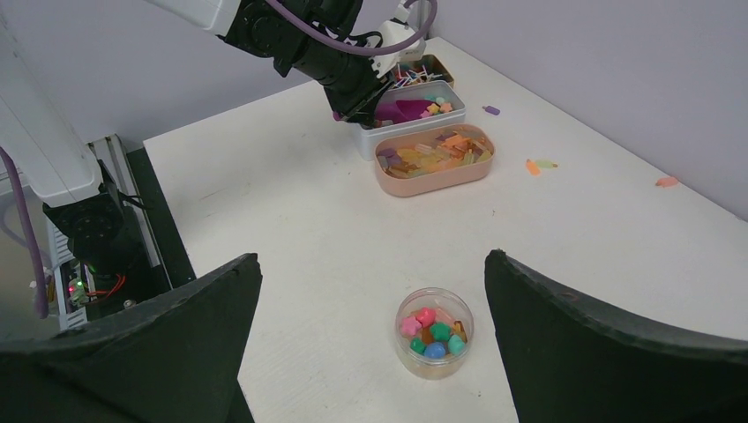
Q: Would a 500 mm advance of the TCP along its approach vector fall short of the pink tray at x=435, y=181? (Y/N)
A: N
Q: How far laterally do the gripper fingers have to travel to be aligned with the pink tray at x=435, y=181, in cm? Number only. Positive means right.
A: +9.3
